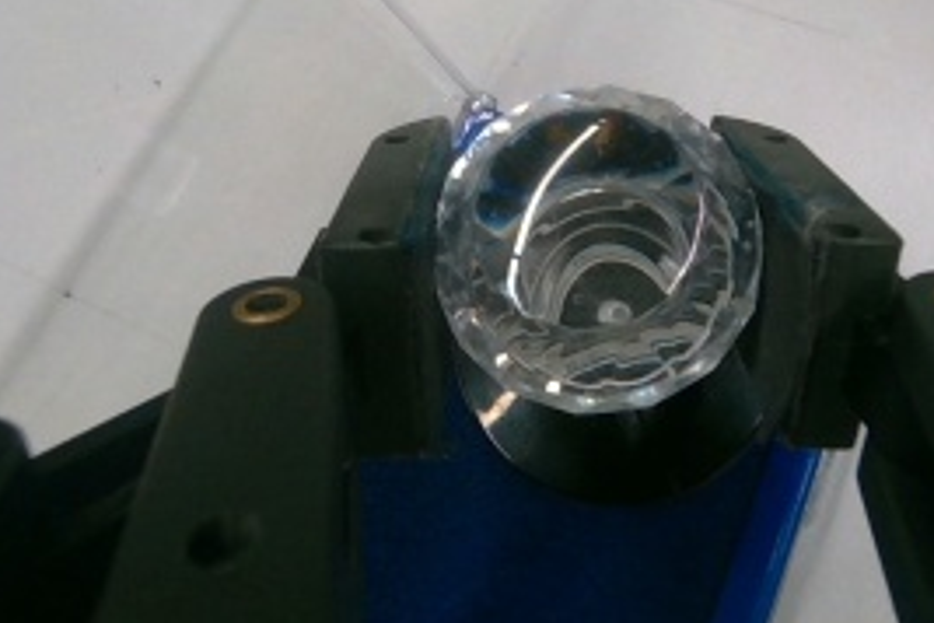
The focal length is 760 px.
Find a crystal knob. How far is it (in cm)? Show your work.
Location: (596, 260)
Endpoints: (596, 92), (596, 411)
Apparent size = 411 − 92 = 319 px
True size ≈ 4.2 cm
Depth = focal length × true size ÷ apparent size = 760 × 4.2 ÷ 319 = 10.0 cm
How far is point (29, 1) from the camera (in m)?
0.194
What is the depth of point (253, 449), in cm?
5.9
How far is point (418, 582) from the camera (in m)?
0.125
